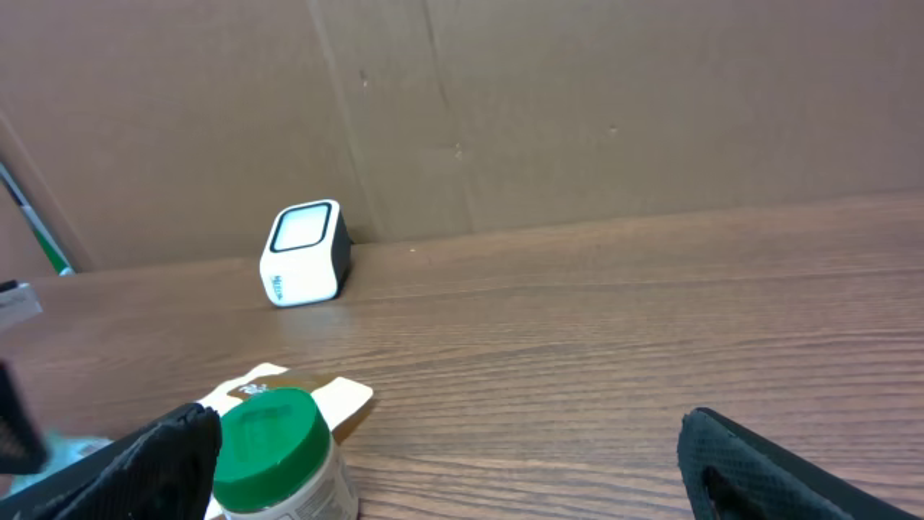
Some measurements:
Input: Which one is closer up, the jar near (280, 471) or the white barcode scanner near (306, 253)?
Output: the jar
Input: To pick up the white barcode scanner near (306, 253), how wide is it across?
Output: ~11 cm
